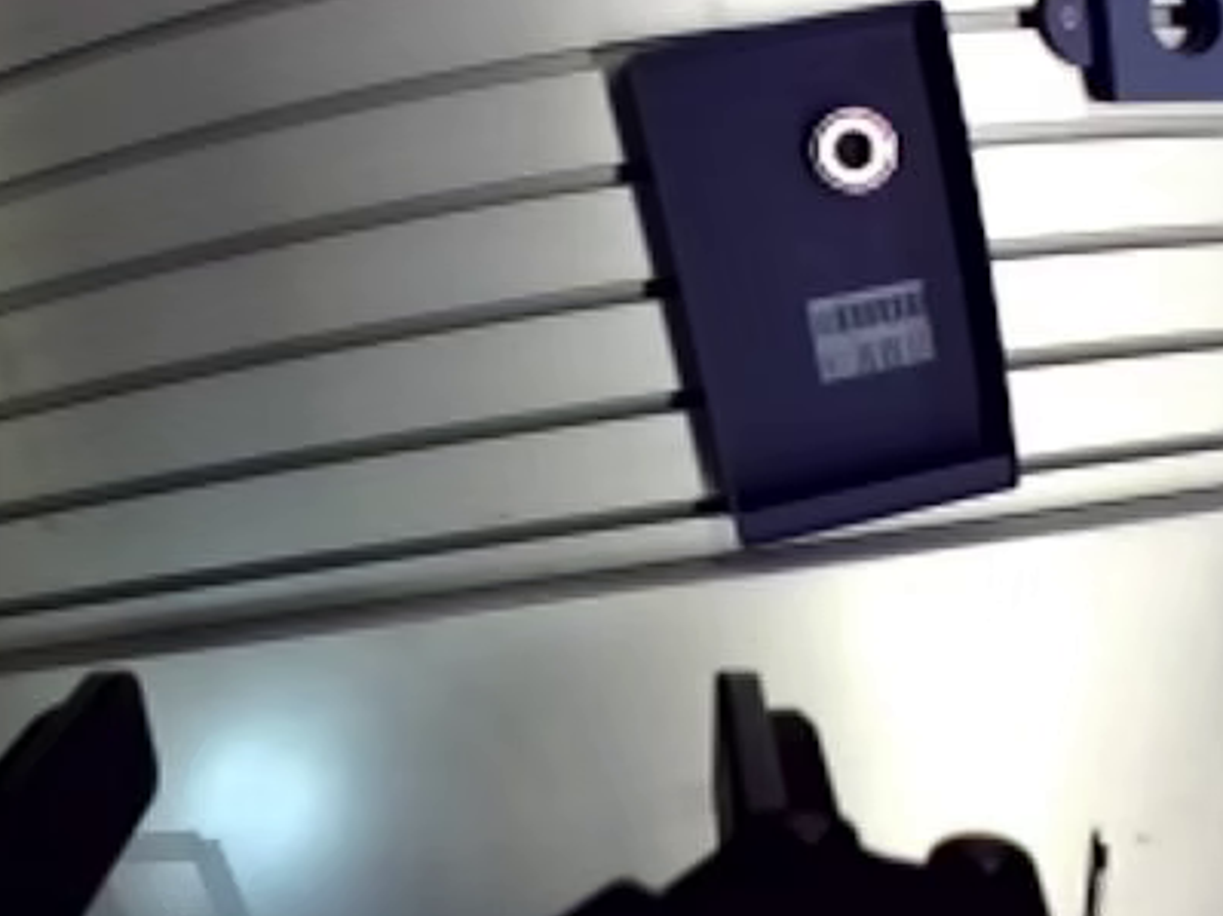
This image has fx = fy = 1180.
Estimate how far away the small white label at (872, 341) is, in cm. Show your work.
Actual span ≈ 3.5 cm
Opposite edges: (863, 292), (879, 373)
Span in pixels = √((879 − 863)² + (373 − 292)²) = 83 px
Distance = focal length × actual span ÷ span in pixels = 1180 × 3.5 ÷ 83 = 49.8 cm
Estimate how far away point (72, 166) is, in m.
0.457
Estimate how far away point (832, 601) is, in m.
0.532
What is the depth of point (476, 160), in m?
0.459
